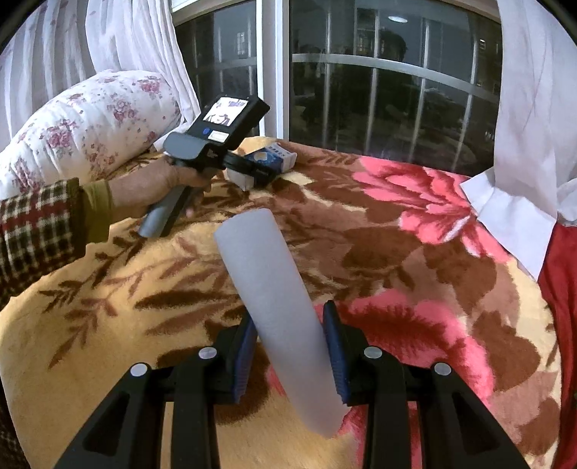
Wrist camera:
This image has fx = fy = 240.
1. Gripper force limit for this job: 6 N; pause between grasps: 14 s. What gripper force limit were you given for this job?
The gripper force limit is 6 N.
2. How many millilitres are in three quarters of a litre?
There are 750 millilitres in three quarters of a litre.
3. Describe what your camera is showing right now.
Black gripper jaws are around a white cylinder above a brown, tan and pink floral blanket, while a person's hand holds a black device near a pillow and a window.
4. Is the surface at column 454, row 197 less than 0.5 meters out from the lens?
yep
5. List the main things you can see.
White tube, black gripper jaws, floral blanket, pillow, curtains, window, a person's hand holding a black device
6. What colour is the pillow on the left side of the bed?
The pillow is white with a pink floral pattern.
